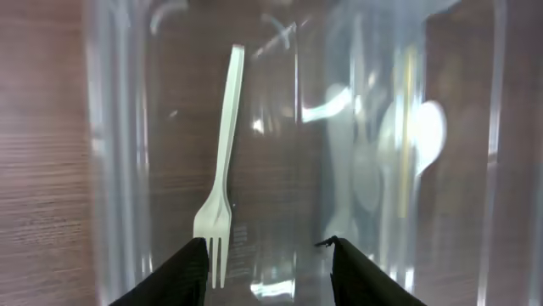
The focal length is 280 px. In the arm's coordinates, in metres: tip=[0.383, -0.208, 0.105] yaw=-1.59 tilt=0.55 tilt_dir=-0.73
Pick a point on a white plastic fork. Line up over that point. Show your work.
White plastic fork: pixel (214, 215)
Spot straight below the gripper: (212, 191)
Offset right in the image: about 0.001 m
Offset up in the image: about -0.018 m
Image right, in the arm's axes = (cos(yaw), sin(yaw)) = (cos(-1.59), sin(-1.59)) = (-0.019, -1.000)
Image up, in the arm's axes = (-sin(yaw), cos(yaw)) = (1.000, -0.019)
Move = offset right * image right + offset up * image up = 0.001 * (-0.019, -1.000) + (-0.018) * (1.000, -0.019) = (-0.018, -0.001) m
Target = tip + move = (0.383, -0.208) + (-0.018, -0.001) = (0.365, -0.209) m
Length of the move = sqrt((-0.018)^2 + (-0.001)^2) = 0.018 m
Lined up before moving (within 0.02 m)? 0.018 < 0.02, so yes
